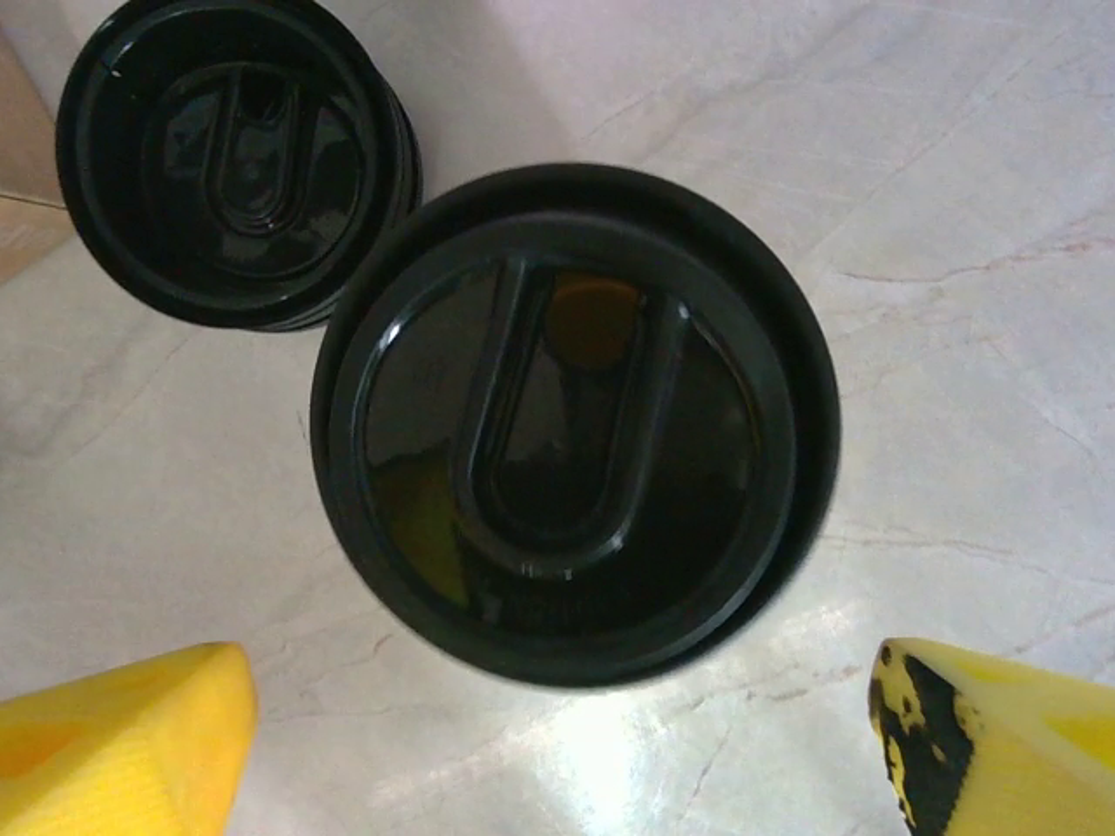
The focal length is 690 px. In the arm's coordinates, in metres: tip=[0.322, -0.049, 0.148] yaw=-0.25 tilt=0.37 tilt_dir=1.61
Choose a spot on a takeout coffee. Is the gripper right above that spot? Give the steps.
Takeout coffee: at (575, 420)
Spot straight below the gripper: (569, 634)
Error right in the image ≈ 0.001 m
Error up in the image ≈ 0.034 m
Image right, in the arm's axes = (cos(yaw), sin(yaw)) = (cos(-0.25), sin(-0.25)) = (0.969, -0.247)
Image up, in the arm's axes = (-sin(yaw), cos(yaw)) = (0.247, 0.969)
Move = error right × image right + error up × image up = 0.001 × (0.969, -0.247) + 0.034 × (0.247, 0.969) = (0.009, 0.033) m
Target = tip + move = (0.322, -0.049) + (0.009, 0.033) = (0.331, -0.016) m
Length of the move = √(0.009² + 0.033²) = 0.034 m
Lined up (within 0.02 m)? 0.034 ≥ 0.02, so no
